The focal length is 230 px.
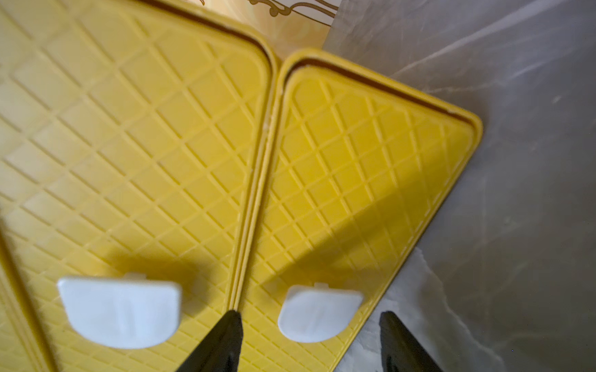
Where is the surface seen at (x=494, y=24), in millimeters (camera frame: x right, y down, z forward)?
(74, -57, 86)

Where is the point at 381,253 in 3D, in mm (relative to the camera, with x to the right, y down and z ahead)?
(35, 27, 96)

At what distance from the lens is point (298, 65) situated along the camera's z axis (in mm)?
62

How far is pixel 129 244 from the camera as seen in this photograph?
0.078m

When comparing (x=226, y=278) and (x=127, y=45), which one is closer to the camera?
(x=127, y=45)

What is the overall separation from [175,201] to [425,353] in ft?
0.291

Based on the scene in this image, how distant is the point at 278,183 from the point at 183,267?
47 millimetres

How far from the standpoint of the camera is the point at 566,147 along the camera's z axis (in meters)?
0.060

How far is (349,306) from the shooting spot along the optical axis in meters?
0.096

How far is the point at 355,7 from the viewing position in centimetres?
21.2

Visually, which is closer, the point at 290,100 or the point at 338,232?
the point at 290,100

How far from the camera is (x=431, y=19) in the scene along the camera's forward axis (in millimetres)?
116

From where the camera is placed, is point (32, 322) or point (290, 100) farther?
point (32, 322)

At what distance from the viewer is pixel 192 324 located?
3.92 inches

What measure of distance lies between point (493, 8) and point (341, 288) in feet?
0.395

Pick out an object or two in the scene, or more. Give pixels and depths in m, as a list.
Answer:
- white handle (319, 312): 0.095 m
- lowest drawer (360, 164): 0.075 m

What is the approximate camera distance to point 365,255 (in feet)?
0.312

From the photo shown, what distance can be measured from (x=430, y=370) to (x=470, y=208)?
52 millimetres
